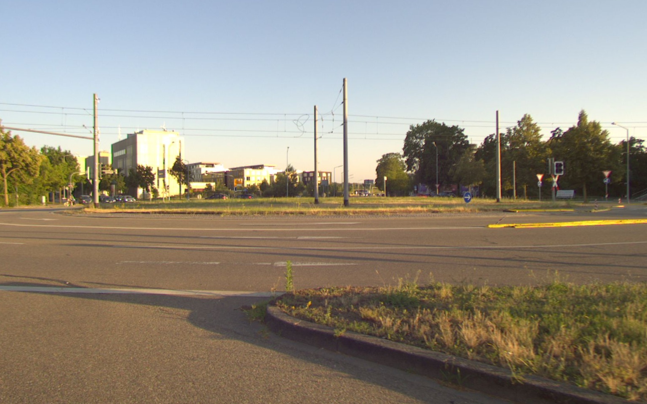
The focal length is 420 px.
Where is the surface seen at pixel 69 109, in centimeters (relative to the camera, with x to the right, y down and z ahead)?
(-1632, -577, 2600)

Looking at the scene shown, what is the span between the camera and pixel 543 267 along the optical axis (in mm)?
7981

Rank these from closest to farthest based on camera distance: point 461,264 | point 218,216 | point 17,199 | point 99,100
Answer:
point 461,264 < point 218,216 < point 99,100 < point 17,199

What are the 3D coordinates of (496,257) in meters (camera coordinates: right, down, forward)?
(3.59, 1.12, 8.97)

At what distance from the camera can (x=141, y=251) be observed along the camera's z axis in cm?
974

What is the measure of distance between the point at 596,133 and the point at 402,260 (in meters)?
62.1

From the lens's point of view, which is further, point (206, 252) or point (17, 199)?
point (17, 199)

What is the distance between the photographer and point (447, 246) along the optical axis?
405 inches

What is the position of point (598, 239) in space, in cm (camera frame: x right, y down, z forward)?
(743, 98, 1176)

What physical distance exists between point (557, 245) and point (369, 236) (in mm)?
4797

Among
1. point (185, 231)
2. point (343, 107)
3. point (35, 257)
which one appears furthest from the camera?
point (343, 107)

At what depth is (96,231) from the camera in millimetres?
14553

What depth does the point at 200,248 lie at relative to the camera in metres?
10.3

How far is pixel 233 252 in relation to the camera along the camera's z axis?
31.5 ft

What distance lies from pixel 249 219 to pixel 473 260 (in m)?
12.2

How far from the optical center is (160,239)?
39.7ft

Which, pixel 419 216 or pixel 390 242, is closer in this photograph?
pixel 390 242

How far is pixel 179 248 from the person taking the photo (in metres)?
10.2

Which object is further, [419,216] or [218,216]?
[218,216]

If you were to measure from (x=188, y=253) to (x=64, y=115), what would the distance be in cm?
2525

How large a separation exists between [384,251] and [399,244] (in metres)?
1.24

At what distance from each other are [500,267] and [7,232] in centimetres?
1642

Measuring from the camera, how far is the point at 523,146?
66454 millimetres
